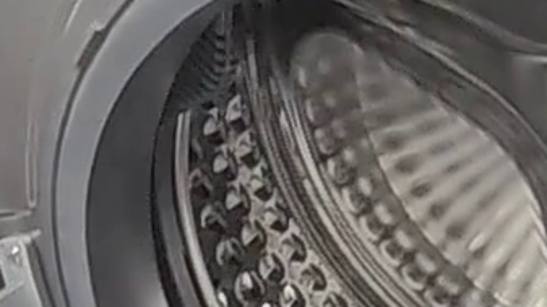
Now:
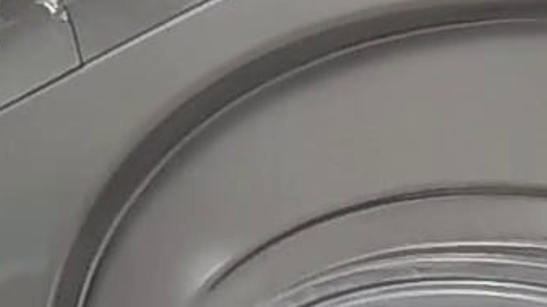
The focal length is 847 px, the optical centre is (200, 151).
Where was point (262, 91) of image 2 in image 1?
out of view
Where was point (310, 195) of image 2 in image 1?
out of view
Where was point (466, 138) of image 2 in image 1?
out of view
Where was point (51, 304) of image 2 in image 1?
out of view
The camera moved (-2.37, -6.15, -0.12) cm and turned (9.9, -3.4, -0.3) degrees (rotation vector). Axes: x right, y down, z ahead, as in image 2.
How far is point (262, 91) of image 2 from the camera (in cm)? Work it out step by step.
Match in image 1: out of view, so can't triangulate
Depth ≈ 25.1 cm
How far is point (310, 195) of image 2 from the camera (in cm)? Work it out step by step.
Match in image 1: out of view, so can't triangulate
Depth ≈ 25.4 cm
